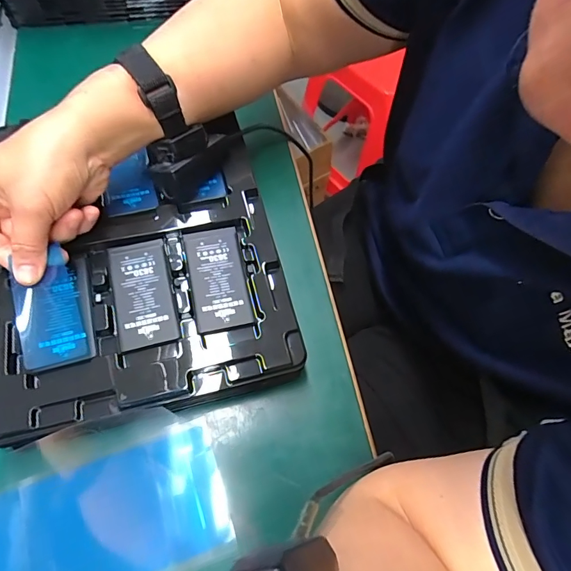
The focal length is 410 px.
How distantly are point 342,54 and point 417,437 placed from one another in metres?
0.395

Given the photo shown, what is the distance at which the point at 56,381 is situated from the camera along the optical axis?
0.913ft

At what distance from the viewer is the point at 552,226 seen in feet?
0.665

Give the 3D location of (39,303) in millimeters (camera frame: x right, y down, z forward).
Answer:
(-181, 13, 298)

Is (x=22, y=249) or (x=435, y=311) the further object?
(x=435, y=311)

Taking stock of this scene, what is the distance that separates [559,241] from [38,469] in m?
0.356

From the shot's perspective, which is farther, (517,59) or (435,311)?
(435,311)

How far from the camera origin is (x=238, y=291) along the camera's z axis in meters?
0.317

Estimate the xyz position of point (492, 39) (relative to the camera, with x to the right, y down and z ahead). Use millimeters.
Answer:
(116, -138, 227)

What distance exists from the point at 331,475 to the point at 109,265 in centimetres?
23.5

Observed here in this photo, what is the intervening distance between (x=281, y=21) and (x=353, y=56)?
67 millimetres

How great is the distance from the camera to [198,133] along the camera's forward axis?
32.1 cm

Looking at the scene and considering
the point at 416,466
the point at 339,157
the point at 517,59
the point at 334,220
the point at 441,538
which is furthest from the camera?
the point at 339,157

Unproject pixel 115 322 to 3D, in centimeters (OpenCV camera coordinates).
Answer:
(-12.5, 2.8, 29.9)

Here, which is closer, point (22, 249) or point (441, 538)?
point (441, 538)

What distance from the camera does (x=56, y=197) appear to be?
269 millimetres

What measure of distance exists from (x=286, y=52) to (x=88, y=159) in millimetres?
185

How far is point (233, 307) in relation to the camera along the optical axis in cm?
31.1

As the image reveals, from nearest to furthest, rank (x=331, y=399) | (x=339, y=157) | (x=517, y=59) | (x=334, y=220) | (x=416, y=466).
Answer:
(x=517, y=59) → (x=416, y=466) → (x=331, y=399) → (x=334, y=220) → (x=339, y=157)

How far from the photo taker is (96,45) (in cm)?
52.5

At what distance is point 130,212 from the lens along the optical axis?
13.55 inches

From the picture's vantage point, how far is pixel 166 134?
31.9 cm
